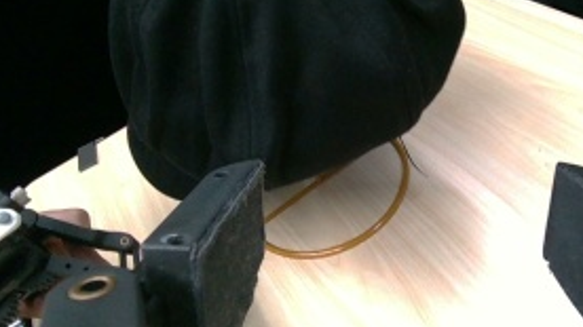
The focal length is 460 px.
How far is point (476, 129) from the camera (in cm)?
41.9
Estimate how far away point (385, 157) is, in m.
0.424
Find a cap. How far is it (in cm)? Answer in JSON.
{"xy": [284, 39], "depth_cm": 22.1}
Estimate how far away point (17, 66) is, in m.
0.990
